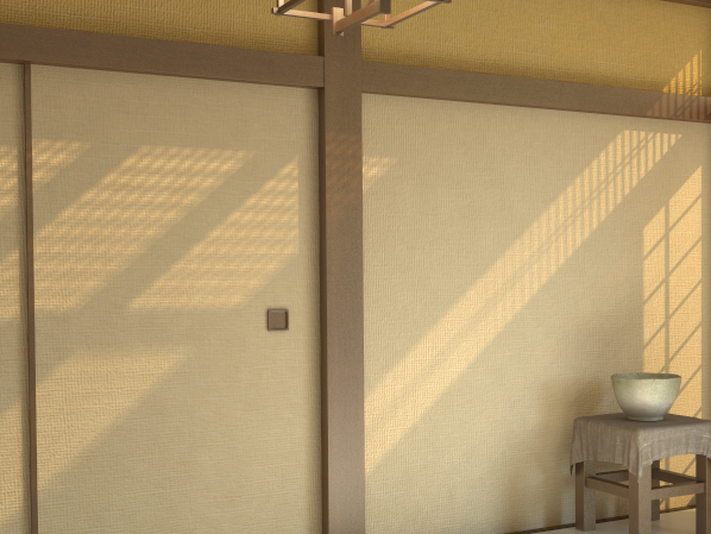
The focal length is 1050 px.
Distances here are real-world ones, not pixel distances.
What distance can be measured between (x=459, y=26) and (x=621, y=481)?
2.52 meters

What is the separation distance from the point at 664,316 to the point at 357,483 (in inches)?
82.9

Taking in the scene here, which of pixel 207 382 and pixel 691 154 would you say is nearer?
pixel 207 382

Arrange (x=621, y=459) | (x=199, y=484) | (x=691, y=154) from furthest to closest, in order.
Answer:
(x=691, y=154)
(x=621, y=459)
(x=199, y=484)

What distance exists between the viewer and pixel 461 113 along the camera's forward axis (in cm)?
534

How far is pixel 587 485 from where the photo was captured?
537cm

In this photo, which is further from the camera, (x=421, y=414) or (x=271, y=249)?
(x=421, y=414)

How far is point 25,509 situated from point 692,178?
3.95 meters

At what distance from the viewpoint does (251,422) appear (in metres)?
4.87

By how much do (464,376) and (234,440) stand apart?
48.5 inches

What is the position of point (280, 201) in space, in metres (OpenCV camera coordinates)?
(-0.35, -0.30, 4.94)

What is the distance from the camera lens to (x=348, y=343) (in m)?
4.99

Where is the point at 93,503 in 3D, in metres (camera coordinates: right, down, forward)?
(-1.11, 1.01, 4.57)

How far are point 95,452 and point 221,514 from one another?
2.09ft

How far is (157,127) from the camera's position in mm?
4701

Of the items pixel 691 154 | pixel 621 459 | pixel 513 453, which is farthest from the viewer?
pixel 691 154

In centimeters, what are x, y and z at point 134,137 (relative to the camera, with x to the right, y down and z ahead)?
(-94, -56, 466)

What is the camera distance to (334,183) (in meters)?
4.96

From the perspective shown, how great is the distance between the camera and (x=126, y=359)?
463cm

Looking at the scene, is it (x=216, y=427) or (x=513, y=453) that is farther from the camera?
(x=513, y=453)

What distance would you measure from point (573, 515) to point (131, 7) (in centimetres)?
340

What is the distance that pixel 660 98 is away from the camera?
19.0 ft

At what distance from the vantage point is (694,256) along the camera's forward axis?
5996 mm
